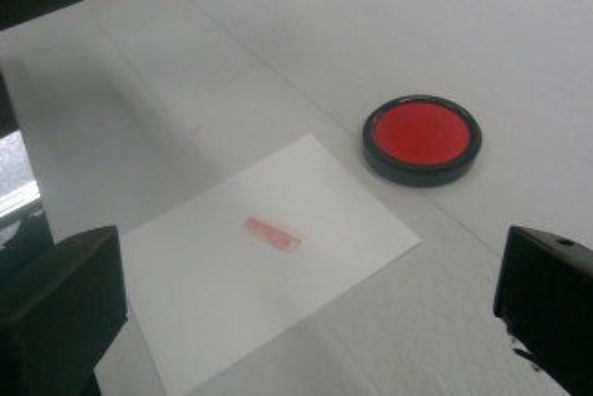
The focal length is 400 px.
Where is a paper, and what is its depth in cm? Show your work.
Position in the image: (249, 258)
Endpoints: (140, 324), (360, 184)
Size in the image = √((360 - 140)² + (324 - 184)²) = 261 px
Physical size ≈ 14.7 cm
Depth = focal length × physical size / size in the image = 400 × 14.7 / 261 = 22.5 cm
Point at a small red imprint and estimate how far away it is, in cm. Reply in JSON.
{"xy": [280, 239], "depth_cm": 22.4}
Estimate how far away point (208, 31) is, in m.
0.368
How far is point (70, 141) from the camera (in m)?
0.303
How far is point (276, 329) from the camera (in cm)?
19.4
